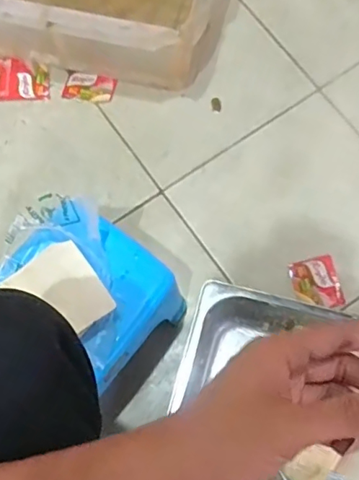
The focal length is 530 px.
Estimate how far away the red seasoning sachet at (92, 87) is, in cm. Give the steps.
Opposite edges: (64, 84), (114, 92)
Real size ≈ 8.3 cm
Size in the image = √((114 - 64)² + (92 - 84)²) = 51 px
Distance = focal length · real size / size in the image = 530 · 8.3 / 51 = 86.3 cm
